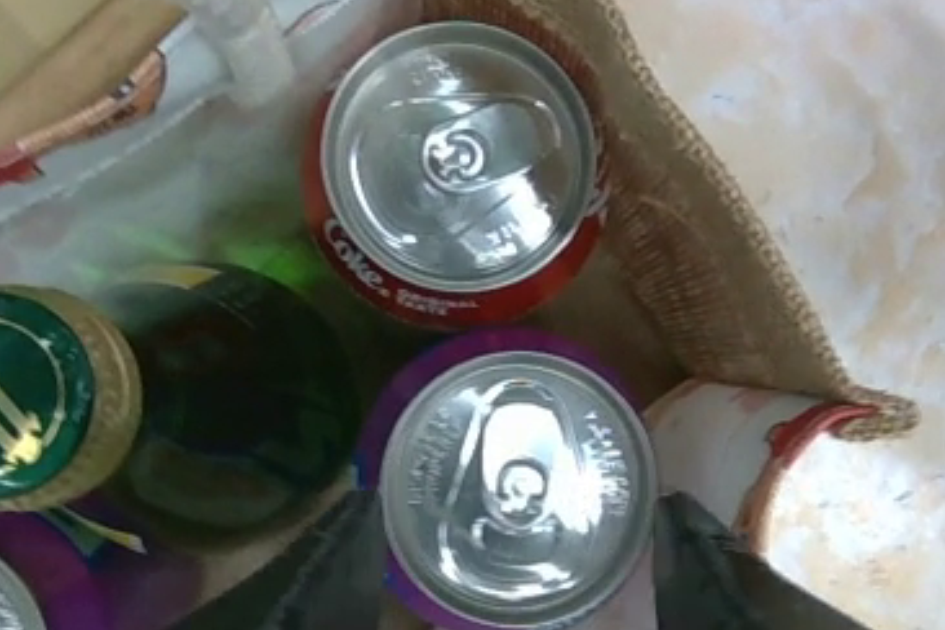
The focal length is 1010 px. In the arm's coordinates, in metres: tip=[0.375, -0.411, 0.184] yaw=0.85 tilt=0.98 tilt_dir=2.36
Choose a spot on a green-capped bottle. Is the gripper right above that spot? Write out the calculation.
Green-capped bottle: at (187, 398)
Going straight down, the gripper lands at: (503, 513)
Offset right in the picture: about -0.056 m
Offset up in the picture: about 0.020 m
Picture right, in the arm's axes = (cos(yaw), sin(yaw)) = (cos(0.85), sin(0.85)) = (0.660, 0.751)
Picture up, in the arm's axes = (-sin(yaw), cos(yaw)) = (-0.751, 0.660)
Move = offset right * picture right + offset up * picture up = -0.056 * (0.660, 0.751) + 0.020 * (-0.751, 0.660) = (-0.052, -0.029) m
Target = tip + move = (0.375, -0.411) + (-0.052, -0.029) = (0.323, -0.440) m
Distance to move = sqrt((-0.052)^2 + (-0.029)^2) = 0.060 m
Lined up (within 0.02 m)? 0.060 >= 0.02, so no
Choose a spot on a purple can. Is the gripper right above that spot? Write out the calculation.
Purple can: at (504, 453)
Going straight down, the gripper lands at: (503, 513)
Offset right in the picture: about 0.001 m
Offset up in the picture: about 0.011 m
Picture right, in the arm's axes = (cos(yaw), sin(yaw)) = (cos(0.85), sin(0.85)) = (0.660, 0.751)
Picture up, in the arm's axes = (-sin(yaw), cos(yaw)) = (-0.751, 0.660)
Move = offset right * picture right + offset up * picture up = 0.001 * (0.660, 0.751) + 0.011 * (-0.751, 0.660) = (-0.008, 0.008) m
Target = tip + move = (0.375, -0.411) + (-0.008, 0.008) = (0.367, -0.403) m
Distance to move = sqrt((-0.008)^2 + 0.008^2) = 0.011 m
Lined up (within 0.02 m)? 0.011 < 0.02, so yes
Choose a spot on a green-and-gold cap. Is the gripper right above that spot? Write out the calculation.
Green-and-gold cap: at (11, 388)
Going straight down, the gripper lands at: (503, 513)
Offset right in the picture: about -0.061 m
Offset up in the picture: about 0.015 m
Picture right, in the arm's axes = (cos(yaw), sin(yaw)) = (cos(0.85), sin(0.85)) = (0.660, 0.751)
Picture up, in the arm's axes = (-sin(yaw), cos(yaw)) = (-0.751, 0.660)
Move = offset right * picture right + offset up * picture up = -0.061 * (0.660, 0.751) + 0.015 * (-0.751, 0.660) = (-0.052, -0.036) m
Target = tip + move = (0.375, -0.411) + (-0.052, -0.036) = (0.323, -0.447) m
Distance to move = sqrt((-0.052)^2 + (-0.036)^2) = 0.063 m
Lined up (within 0.02 m)? 0.063 >= 0.02, so no
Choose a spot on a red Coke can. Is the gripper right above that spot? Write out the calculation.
Red Coke can: at (458, 194)
Going straight down, the gripper lands at: (503, 513)
Offset right in the picture: about -0.009 m
Offset up in the picture: about 0.062 m
Picture right, in the arm's axes = (cos(yaw), sin(yaw)) = (cos(0.85), sin(0.85)) = (0.660, 0.751)
Picture up, in the arm's axes = (-sin(yaw), cos(yaw)) = (-0.751, 0.660)
Move = offset right * picture right + offset up * picture up = -0.009 * (0.660, 0.751) + 0.062 * (-0.751, 0.660) = (-0.053, 0.034) m
Target = tip + move = (0.375, -0.411) + (-0.053, 0.034) = (0.322, -0.377) m
Distance to move = sqrt((-0.053)^2 + 0.034^2) = 0.063 m
Lined up (within 0.02 m)? 0.063 >= 0.02, so no
